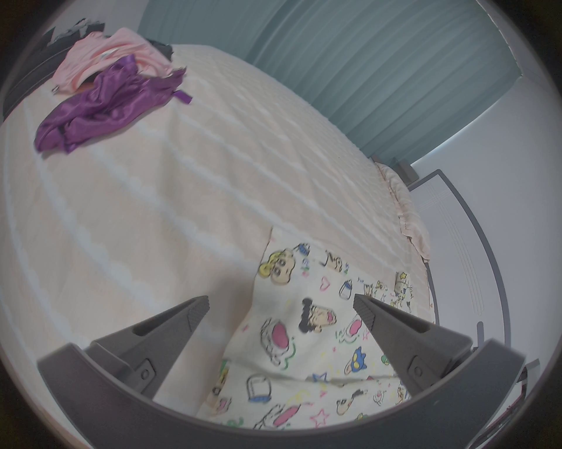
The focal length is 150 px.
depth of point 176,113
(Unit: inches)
7.6 in

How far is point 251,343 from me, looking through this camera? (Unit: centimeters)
12.2 cm

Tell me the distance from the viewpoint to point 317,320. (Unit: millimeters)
173 mm

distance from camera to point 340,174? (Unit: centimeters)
44.3 cm

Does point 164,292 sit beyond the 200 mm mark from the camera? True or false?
False

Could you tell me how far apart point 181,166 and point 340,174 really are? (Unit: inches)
16.9 in

